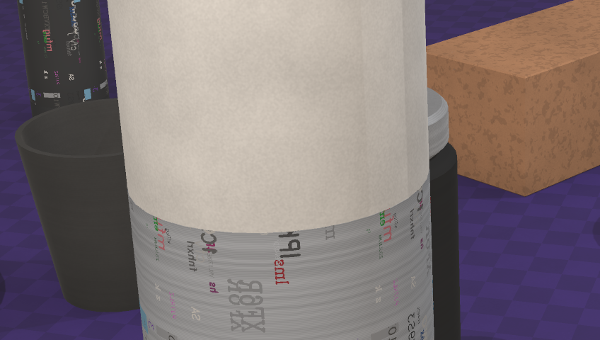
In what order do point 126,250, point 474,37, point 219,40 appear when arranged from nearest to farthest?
point 219,40
point 126,250
point 474,37

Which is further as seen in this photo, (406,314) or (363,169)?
(406,314)

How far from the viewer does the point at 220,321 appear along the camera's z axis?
15.49 inches

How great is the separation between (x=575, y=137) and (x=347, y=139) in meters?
0.46

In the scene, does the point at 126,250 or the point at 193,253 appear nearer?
the point at 193,253

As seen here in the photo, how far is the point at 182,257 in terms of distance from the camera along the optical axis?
39.2 centimetres

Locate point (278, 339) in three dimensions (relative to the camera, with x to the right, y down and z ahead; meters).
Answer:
(-0.006, 0.046, 0.392)

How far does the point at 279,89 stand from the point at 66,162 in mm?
306

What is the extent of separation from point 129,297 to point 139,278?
276 millimetres

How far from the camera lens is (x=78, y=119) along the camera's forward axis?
726 mm

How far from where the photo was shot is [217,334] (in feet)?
1.30

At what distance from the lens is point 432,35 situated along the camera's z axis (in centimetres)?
111.2

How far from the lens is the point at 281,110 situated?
0.37 metres

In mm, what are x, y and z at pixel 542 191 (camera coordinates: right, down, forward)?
(135, 12, 804)

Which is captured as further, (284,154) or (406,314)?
(406,314)

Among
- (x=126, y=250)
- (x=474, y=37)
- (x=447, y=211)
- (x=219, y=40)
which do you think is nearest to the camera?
(x=219, y=40)

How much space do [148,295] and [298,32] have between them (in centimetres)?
9.6

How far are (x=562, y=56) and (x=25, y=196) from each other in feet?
1.05

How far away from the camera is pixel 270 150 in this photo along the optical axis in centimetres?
37.2

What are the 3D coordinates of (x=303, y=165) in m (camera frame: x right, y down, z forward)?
(0.001, -0.001, 0.375)

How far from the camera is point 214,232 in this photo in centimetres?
38.4

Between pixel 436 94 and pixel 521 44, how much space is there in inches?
13.35

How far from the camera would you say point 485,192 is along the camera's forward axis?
31.80 inches
